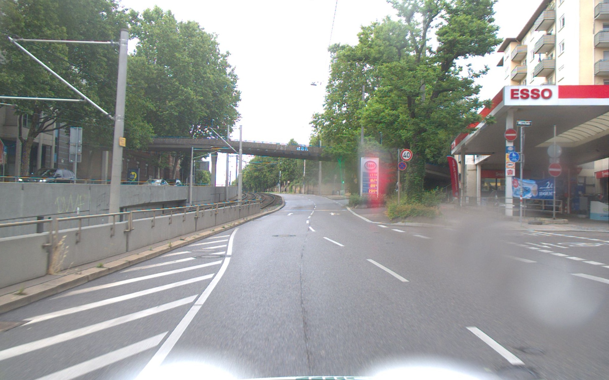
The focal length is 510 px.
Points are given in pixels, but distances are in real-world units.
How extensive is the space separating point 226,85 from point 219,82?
14.5ft

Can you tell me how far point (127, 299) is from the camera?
7398 mm

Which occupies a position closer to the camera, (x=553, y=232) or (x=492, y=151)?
(x=553, y=232)

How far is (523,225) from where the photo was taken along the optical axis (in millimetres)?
21906

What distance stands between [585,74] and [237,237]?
47.5m

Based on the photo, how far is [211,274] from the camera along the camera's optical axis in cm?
966

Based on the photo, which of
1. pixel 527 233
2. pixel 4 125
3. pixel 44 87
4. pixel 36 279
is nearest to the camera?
pixel 36 279

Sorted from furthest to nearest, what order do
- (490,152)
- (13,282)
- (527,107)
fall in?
(490,152)
(527,107)
(13,282)

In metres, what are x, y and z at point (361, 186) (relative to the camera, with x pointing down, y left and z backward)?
(-0.04, -5.24, -52.08)

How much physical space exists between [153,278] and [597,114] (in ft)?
88.2

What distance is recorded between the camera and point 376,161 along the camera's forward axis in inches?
2012

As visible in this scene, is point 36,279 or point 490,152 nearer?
point 36,279

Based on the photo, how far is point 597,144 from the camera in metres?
38.9

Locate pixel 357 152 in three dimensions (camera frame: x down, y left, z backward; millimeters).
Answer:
(-3317, -4920, -52110)

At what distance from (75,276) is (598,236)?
50.3ft

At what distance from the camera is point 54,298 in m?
7.44

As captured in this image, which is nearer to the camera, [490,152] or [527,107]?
[527,107]

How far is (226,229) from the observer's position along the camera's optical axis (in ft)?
69.8

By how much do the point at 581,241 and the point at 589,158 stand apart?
3736 cm

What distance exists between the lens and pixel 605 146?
39472 mm

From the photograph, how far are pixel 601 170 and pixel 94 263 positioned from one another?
2017 inches

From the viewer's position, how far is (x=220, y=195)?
2583 inches

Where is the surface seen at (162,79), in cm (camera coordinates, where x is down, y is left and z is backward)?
(-1335, 1919, -6680)
